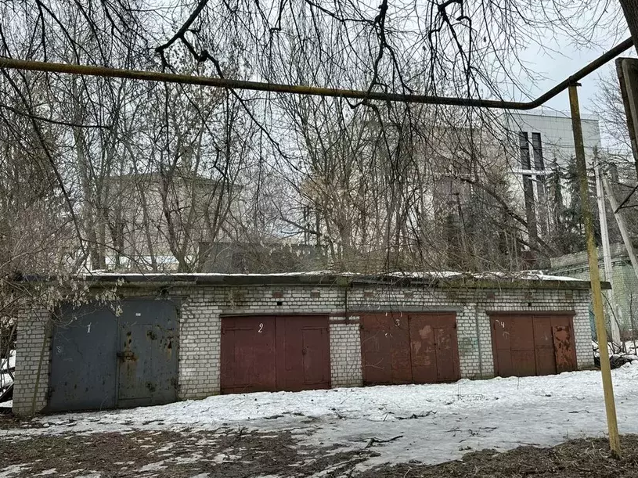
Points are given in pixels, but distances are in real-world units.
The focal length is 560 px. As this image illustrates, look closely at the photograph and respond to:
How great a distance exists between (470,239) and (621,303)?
17716mm

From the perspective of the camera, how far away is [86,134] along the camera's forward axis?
4.89m

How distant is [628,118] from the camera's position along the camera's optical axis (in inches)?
113

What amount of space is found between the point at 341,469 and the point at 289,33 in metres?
4.17

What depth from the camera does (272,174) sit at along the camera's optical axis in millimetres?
4760

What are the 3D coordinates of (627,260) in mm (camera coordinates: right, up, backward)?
(13722, -966, -24948)

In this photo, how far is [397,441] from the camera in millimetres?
7037

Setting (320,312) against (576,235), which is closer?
(320,312)

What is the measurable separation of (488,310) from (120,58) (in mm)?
11865

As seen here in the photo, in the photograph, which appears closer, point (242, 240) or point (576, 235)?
point (242, 240)

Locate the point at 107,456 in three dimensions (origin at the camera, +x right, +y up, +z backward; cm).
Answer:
(-259, -266, -696)

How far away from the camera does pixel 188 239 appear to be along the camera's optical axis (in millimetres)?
7100

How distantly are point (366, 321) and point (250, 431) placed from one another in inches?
216

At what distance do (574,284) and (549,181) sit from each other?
9994 mm

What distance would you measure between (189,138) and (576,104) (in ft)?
11.9

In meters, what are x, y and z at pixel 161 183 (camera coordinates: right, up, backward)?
(-1.42, 0.50, -5.05)

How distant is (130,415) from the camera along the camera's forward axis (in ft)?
34.7

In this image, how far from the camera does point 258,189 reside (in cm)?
485

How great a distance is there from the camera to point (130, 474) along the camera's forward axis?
5.92 metres

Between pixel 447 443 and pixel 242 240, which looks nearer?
pixel 447 443

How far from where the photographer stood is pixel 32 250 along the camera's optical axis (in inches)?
324

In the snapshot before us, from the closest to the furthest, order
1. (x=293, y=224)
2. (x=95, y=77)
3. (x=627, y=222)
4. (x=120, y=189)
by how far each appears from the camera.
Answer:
(x=95, y=77) → (x=120, y=189) → (x=293, y=224) → (x=627, y=222)

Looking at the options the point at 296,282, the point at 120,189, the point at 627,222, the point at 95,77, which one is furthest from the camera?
the point at 627,222
